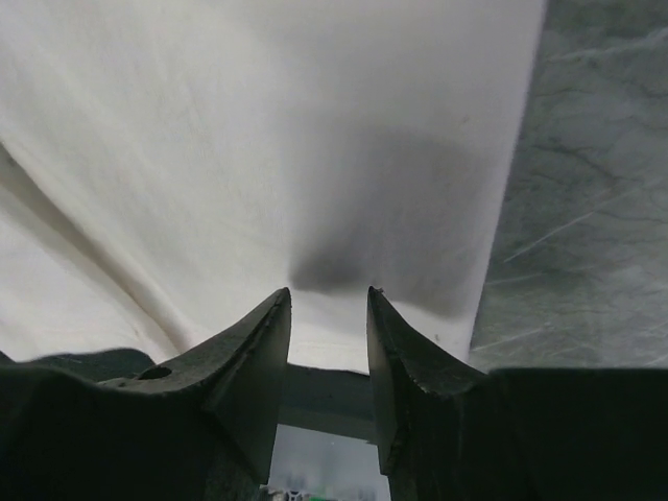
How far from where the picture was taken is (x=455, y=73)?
0.288 feet

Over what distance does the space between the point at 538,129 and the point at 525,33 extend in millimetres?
24

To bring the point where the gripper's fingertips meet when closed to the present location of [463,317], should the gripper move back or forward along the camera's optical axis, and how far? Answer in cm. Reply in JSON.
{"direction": "forward", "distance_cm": 1.9}

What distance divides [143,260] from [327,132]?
0.102 meters

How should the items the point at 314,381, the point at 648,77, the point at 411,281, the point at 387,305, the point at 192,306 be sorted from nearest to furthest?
the point at 648,77
the point at 387,305
the point at 411,281
the point at 192,306
the point at 314,381

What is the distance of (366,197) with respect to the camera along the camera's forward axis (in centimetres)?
12.2

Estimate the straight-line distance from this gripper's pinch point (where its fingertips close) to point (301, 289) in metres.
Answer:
0.022

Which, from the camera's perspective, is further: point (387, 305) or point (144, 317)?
point (144, 317)

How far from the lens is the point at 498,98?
0.092m

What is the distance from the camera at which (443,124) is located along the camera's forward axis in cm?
9.9

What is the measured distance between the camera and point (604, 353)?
0.585ft

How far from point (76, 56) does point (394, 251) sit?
0.339ft

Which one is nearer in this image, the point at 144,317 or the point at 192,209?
the point at 192,209

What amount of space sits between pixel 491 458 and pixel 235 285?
0.148m

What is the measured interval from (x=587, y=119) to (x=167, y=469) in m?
0.107

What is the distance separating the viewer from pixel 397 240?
0.444ft

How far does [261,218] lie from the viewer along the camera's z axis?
137 mm

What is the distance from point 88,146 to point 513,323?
164 millimetres

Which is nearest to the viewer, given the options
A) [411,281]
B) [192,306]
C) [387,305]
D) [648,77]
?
[648,77]

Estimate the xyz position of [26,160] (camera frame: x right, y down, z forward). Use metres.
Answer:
(-0.099, -0.028, 0.127)

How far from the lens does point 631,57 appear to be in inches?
3.21

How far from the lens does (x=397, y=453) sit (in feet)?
0.239

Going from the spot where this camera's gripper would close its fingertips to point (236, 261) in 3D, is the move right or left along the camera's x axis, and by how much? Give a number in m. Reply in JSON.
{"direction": "left", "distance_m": 0.036}

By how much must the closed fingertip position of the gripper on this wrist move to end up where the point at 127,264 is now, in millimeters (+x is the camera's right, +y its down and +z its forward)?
(-82, -12, 17)

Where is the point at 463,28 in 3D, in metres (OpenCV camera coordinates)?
(0.024, -0.043, 0.080)

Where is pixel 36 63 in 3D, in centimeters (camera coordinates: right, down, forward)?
(-7.5, -4.6, 10.0)

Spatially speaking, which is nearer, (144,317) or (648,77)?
(648,77)
